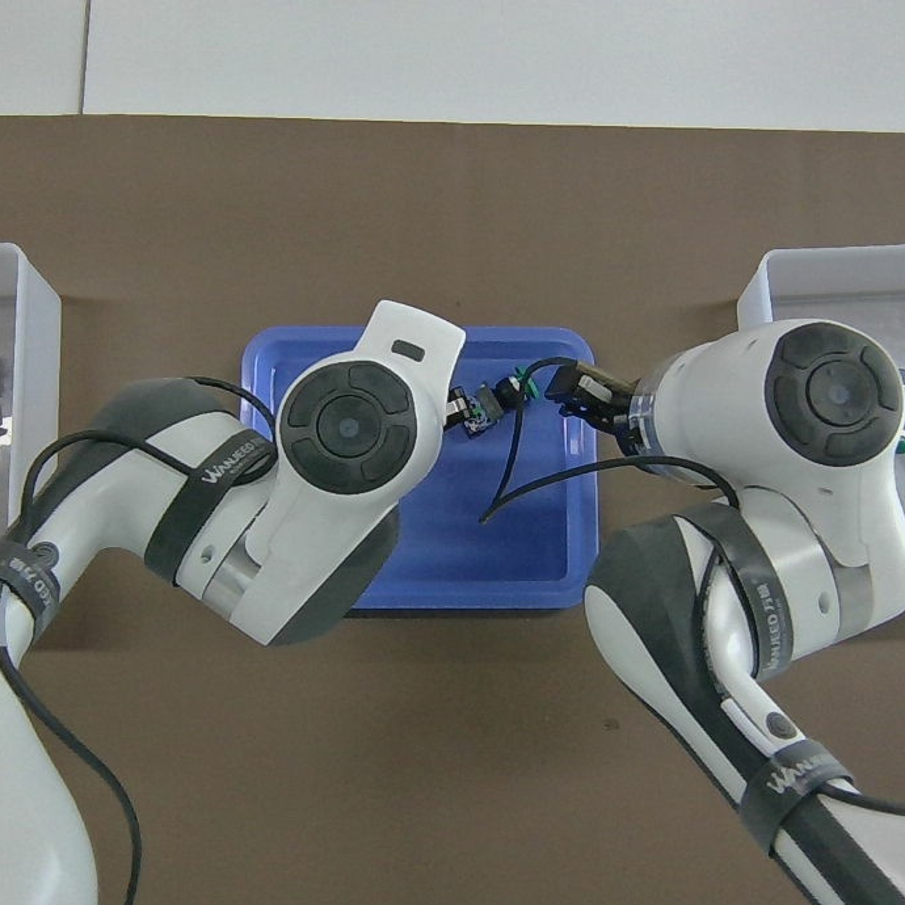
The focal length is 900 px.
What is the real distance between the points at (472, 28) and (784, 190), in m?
0.37
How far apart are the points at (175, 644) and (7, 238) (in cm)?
44.6
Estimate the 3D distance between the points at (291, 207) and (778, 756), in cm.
72.5
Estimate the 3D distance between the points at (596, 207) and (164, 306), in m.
0.45
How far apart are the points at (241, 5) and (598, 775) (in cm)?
86.8
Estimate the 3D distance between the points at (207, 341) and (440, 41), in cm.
40.1
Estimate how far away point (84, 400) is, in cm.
88.5
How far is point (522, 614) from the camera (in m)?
0.86
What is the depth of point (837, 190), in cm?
92.6
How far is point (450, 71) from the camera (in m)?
0.94
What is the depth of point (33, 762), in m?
0.39
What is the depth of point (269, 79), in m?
0.94
